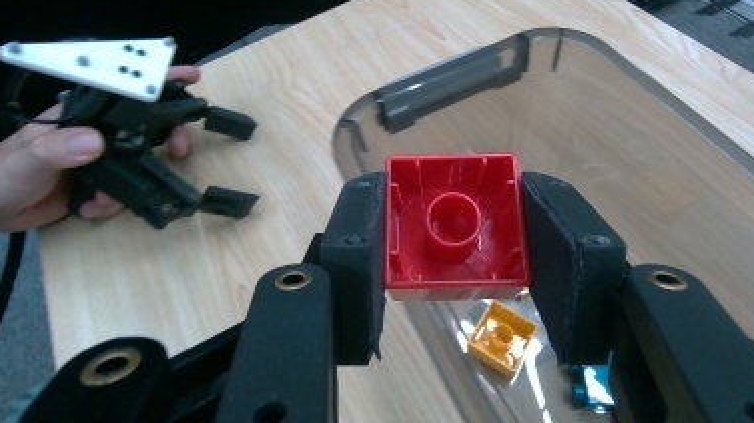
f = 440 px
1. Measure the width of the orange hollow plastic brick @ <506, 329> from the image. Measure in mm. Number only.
32
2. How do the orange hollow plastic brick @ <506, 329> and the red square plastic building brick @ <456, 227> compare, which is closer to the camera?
red square plastic building brick
